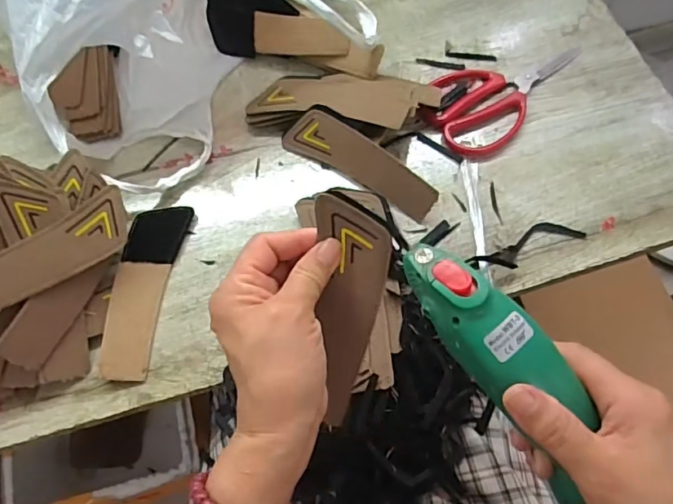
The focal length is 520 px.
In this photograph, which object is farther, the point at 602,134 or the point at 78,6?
the point at 602,134

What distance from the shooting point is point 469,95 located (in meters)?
0.529

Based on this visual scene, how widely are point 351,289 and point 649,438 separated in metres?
0.169

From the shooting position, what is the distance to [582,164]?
49.8 centimetres

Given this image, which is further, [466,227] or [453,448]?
[466,227]

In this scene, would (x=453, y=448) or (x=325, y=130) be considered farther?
(x=325, y=130)

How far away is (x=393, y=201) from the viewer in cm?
48.2

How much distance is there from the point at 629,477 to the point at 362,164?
33.0 centimetres

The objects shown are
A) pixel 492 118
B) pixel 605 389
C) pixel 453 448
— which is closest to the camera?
pixel 605 389

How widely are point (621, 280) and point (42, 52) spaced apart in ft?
2.890

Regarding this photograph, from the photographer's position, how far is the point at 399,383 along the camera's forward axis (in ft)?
1.307

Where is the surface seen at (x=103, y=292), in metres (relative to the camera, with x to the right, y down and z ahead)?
(-0.192, 0.033, 0.435)

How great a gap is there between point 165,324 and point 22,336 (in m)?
0.101

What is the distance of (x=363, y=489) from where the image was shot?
392 millimetres

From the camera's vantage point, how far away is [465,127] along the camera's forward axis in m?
0.512

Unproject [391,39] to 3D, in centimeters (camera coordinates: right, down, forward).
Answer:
(6.1, -23.3, 57.1)

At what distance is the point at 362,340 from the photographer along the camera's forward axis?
321mm

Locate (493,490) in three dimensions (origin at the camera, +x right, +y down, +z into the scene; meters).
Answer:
(0.117, 0.178, 0.385)

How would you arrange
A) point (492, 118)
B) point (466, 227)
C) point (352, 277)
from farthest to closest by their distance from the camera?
point (492, 118), point (466, 227), point (352, 277)

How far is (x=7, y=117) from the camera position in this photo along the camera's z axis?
0.541 m

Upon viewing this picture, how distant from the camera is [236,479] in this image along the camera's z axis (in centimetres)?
25.3

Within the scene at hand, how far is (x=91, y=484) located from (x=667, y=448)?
90.3 centimetres

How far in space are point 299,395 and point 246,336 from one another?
4.0 centimetres
